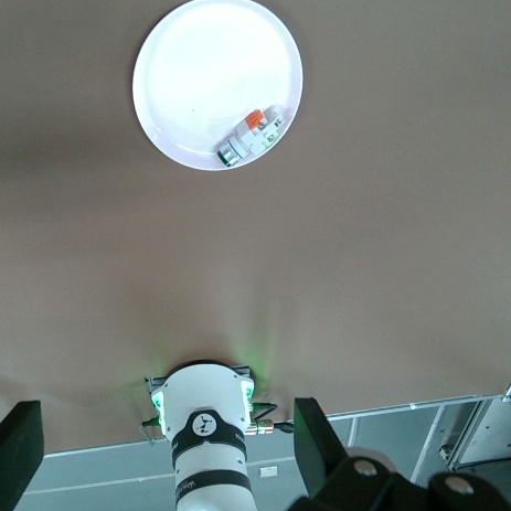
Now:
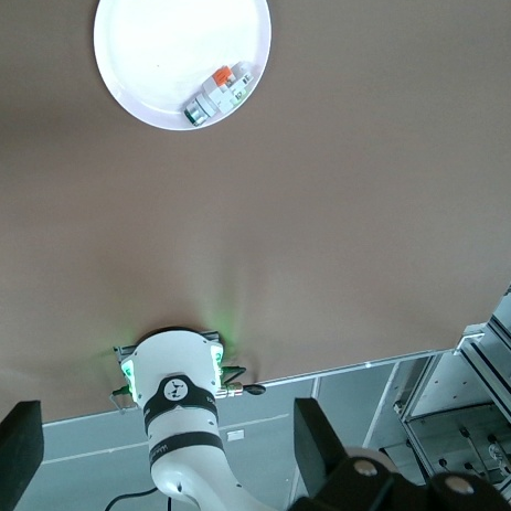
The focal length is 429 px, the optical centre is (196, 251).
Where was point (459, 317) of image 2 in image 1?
[507, 360]
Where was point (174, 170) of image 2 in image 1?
[207, 207]
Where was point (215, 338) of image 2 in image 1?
[246, 373]
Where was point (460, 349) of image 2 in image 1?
[510, 395]
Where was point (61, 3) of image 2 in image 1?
[103, 55]
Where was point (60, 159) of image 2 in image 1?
[98, 196]
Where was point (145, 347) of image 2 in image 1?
[175, 379]
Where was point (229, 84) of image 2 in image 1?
[261, 127]
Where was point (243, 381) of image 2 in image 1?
[274, 418]
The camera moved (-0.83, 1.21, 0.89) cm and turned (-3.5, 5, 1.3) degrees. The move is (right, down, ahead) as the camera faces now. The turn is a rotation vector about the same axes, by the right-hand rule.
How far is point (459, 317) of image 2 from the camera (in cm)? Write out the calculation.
Same point in image 1: (507, 360)
Lens distortion: small
Without the rotation = (507, 360) rotated by (3.5, -5, -1.3) degrees = (452, 321)
Disparity in x = 452 - 459 = -7 px, too small to triangulate
Depth ≈ 88.1 cm
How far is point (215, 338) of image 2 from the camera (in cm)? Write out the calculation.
Same point in image 1: (246, 373)
Lens distortion: small
Without the rotation = (246, 373) rotated by (3.5, -5, -1.3) degrees = (210, 344)
Disparity in y = 344 - 338 = 6 px, too small to triangulate
Depth ≈ 78.0 cm
